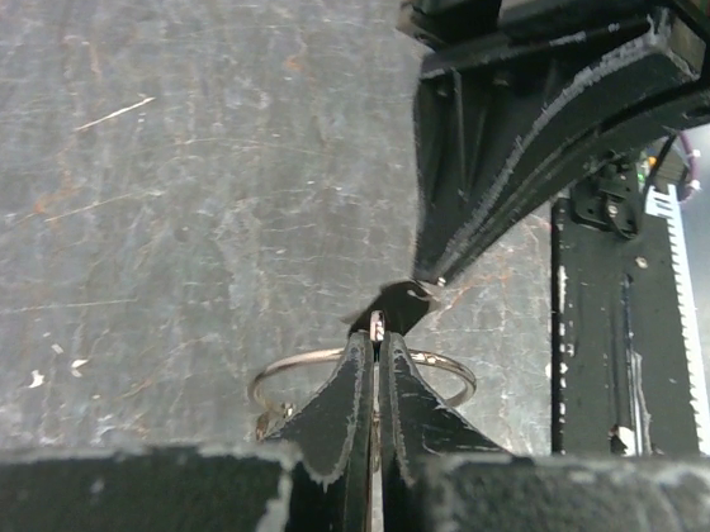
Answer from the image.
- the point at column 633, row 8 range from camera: 137 millimeters
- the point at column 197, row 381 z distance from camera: 371 millimeters
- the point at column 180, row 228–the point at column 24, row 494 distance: 411 millimeters
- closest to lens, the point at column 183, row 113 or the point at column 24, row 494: the point at column 24, row 494
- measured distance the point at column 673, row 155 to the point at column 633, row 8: 494 millimeters
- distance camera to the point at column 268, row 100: 506 millimeters
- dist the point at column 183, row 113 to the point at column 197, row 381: 241 millimeters
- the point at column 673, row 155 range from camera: 553 millimeters
